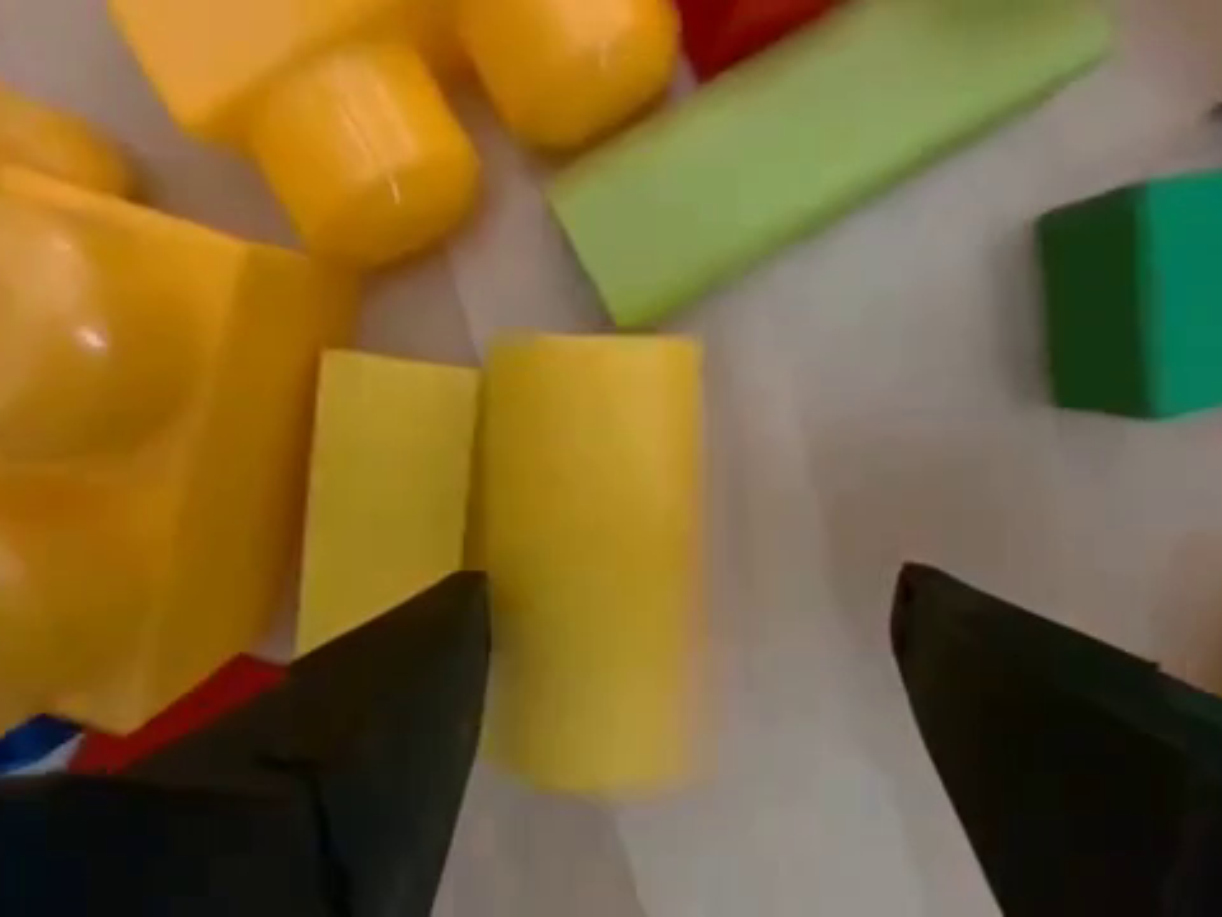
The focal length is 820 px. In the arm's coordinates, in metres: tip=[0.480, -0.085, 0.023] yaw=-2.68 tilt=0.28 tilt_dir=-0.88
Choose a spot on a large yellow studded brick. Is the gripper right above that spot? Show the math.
Large yellow studded brick: at (31, 436)
Going straight down, the gripper lands at: (695, 589)
Offset right in the picture ≈ -0.070 m
Offset up in the picture ≈ 0.023 m
Picture right, in the arm's axes = (cos(yaw), sin(yaw)) = (cos(-2.68), sin(-2.68)) = (-0.895, -0.445)
Picture up, in the arm's axes = (-sin(yaw), cos(yaw)) = (0.445, -0.895)
Move = offset right · picture right + offset up · picture up = -0.070 · (-0.895, -0.445) + 0.023 · (0.445, -0.895) = (0.073, 0.011) m
New position = tip + move = (0.480, -0.085) + (0.073, 0.011) = (0.553, -0.074) m
Distance to move = √(0.073² + 0.011²) = 0.074 m
Lined up (within 0.02 m)? 0.074 ≥ 0.02, so no
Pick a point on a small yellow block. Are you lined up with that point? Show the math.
Small yellow block: at (584, 533)
Going straight down, the gripper lands at: (695, 589)
Offset right in the picture ≈ -0.015 m
Offset up in the picture ≈ 0.008 m
Picture right, in the arm's axes = (cos(yaw), sin(yaw)) = (cos(-2.68), sin(-2.68)) = (-0.895, -0.445)
Picture up, in the arm's axes = (-sin(yaw), cos(yaw)) = (0.445, -0.895)
Move = offset right · picture right + offset up · picture up = -0.015 · (-0.895, -0.445) + 0.008 · (0.445, -0.895) = (0.017, 0.000) m
New position = tip + move = (0.480, -0.085) + (0.017, 0.000) = (0.497, -0.085) m
Distance to move = √(0.017² + 0.000²) = 0.017 m
Lined up (within 0.02 m)? 0.017 < 0.02, so yes
